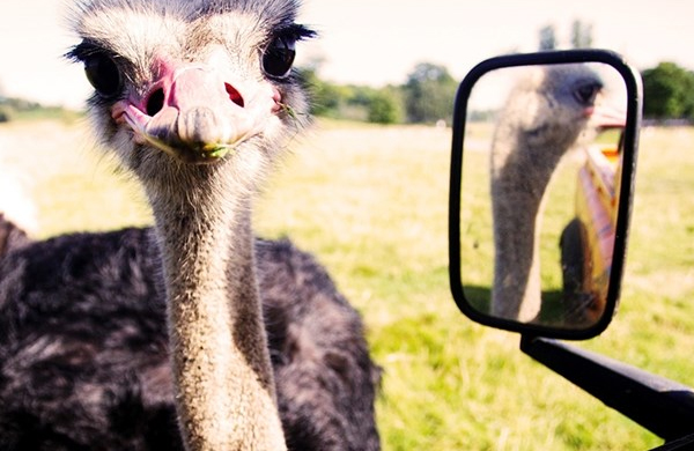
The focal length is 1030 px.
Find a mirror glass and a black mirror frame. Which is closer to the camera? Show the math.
Mirror glass: pixel (543, 192), depth ≈ 102.6 cm
Black mirror frame: pixel (625, 185), depth ≈ 83.2 cm
Depths: 83.2 < 102.6
Closer: black mirror frame
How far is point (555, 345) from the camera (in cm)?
86.8
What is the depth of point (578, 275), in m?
0.97
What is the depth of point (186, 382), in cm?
83.5
